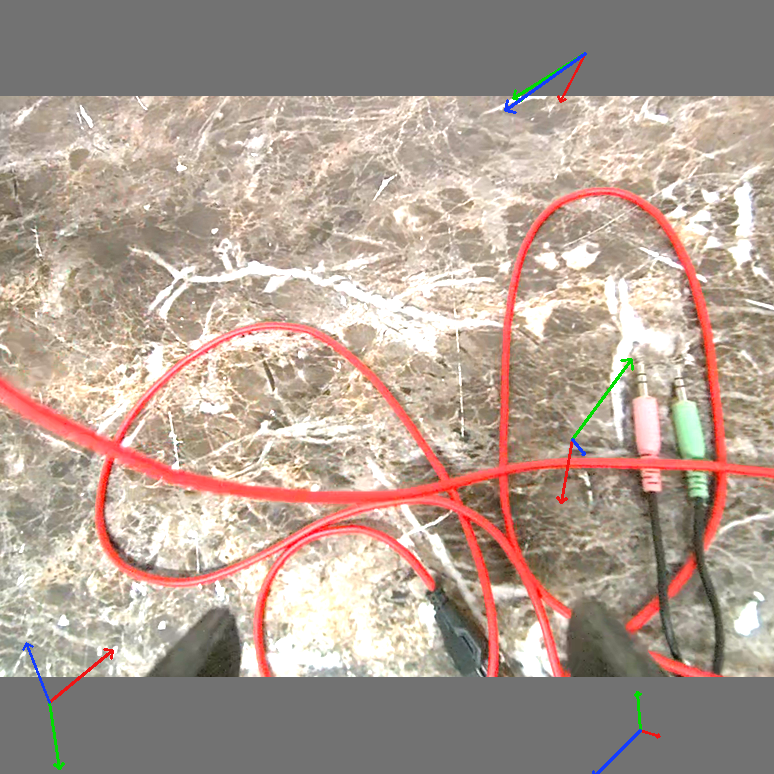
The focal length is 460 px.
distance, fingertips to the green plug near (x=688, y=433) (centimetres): 14.6
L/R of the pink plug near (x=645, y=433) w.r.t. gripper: right
